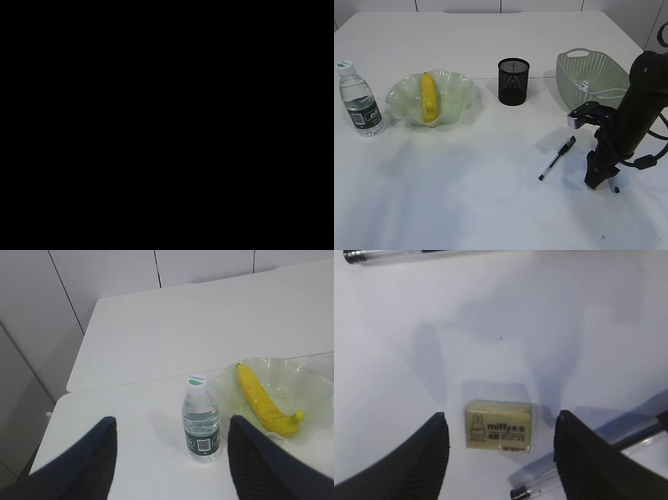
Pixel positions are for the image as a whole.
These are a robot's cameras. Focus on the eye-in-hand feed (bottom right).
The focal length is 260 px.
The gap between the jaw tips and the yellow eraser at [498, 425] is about 4 mm.
